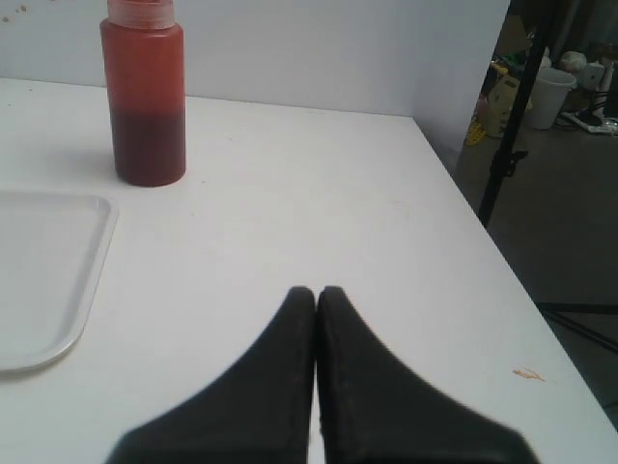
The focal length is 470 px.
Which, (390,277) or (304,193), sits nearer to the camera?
(390,277)

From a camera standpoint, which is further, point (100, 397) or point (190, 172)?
point (190, 172)

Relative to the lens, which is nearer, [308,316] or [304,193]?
[308,316]

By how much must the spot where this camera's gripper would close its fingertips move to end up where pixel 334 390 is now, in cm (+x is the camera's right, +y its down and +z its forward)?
(0.2, -0.7, -4.7)

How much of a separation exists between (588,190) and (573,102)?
50.43 inches

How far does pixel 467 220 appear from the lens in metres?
0.51

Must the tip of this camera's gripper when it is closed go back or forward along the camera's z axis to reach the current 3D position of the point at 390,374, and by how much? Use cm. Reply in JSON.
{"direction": "back", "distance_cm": 4.4}

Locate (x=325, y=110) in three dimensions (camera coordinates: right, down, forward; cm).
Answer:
(2.5, -15.3, 71.2)

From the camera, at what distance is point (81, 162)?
49.7 cm

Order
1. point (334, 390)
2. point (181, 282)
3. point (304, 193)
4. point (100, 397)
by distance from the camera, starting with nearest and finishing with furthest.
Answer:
1. point (334, 390)
2. point (100, 397)
3. point (181, 282)
4. point (304, 193)

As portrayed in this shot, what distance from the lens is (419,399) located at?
67mm

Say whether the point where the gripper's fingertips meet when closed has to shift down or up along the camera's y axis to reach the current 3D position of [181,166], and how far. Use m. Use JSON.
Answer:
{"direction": "up", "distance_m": 0.082}

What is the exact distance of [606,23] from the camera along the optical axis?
11.066 feet

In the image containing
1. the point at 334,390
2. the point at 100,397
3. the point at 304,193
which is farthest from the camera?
the point at 304,193

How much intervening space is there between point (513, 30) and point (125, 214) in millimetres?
3642

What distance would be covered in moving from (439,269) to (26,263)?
33.8cm

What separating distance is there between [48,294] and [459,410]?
34.6cm

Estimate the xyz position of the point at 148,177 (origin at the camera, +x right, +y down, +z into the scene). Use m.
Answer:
(-0.158, -0.035, 0.470)

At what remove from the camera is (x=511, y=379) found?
33.6cm

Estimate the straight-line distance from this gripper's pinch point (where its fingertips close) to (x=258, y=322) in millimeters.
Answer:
234

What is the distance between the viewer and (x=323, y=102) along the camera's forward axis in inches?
27.73

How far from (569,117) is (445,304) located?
11.450 ft

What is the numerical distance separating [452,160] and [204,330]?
0.56 metres

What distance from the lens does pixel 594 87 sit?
3389mm

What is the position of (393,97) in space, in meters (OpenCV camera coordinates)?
(0.125, -0.171, 0.704)

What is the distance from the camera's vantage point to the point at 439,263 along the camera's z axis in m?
0.44

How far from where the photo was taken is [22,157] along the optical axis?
0.49 meters
